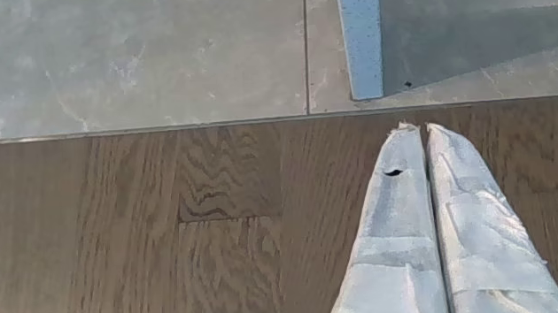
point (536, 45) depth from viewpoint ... 77.5 centimeters
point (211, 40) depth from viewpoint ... 86.9 centimeters
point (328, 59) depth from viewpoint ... 82.3 centimeters
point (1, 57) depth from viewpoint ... 91.6 centimeters
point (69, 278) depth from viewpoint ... 76.1 centimeters
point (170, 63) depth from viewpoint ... 86.3 centimeters
